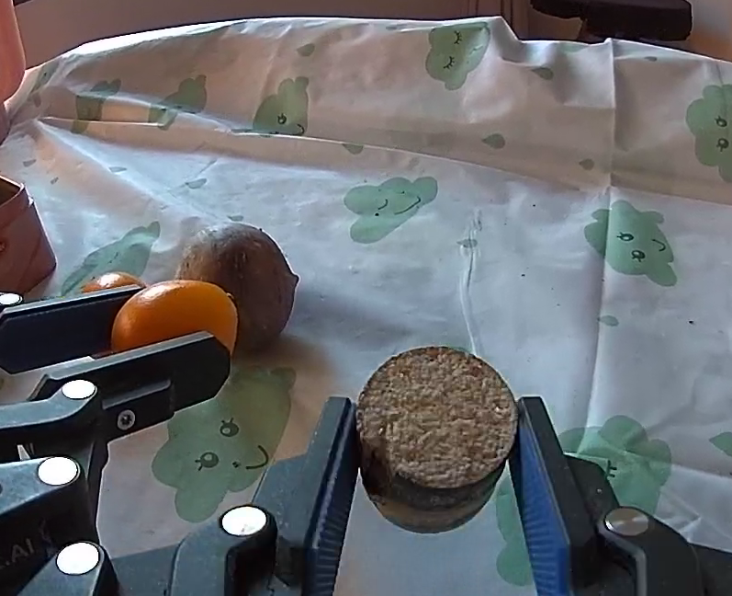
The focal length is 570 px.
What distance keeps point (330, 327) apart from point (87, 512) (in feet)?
0.469

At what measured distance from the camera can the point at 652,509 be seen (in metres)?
0.143

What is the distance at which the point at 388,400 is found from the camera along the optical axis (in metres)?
0.111

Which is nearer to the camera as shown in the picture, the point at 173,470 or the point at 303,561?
the point at 303,561

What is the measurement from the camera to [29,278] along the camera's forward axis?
0.853 feet

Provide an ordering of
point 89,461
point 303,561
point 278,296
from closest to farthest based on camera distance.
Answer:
point 303,561 < point 89,461 < point 278,296

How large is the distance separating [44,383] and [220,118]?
1.026ft

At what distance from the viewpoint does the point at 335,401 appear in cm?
11.6

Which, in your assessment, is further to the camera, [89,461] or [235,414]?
[235,414]

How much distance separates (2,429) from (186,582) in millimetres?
51

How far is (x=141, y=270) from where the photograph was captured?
0.861 ft

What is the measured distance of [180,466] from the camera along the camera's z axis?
17.7 cm

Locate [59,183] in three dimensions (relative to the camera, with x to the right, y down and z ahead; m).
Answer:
(-0.220, -0.077, 0.353)

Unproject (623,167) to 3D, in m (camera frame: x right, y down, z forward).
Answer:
(0.143, -0.072, 0.287)

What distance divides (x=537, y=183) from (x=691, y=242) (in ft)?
0.297

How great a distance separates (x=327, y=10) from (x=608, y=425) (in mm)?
1731

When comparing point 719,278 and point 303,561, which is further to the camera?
point 719,278

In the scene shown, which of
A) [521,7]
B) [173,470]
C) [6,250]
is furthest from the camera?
[521,7]

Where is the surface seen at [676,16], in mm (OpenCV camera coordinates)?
(1020, -941, 1502)

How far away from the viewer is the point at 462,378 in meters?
0.113

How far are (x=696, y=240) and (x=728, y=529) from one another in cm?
15.9

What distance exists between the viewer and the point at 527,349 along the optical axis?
20.0cm

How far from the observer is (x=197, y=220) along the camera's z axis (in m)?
0.282
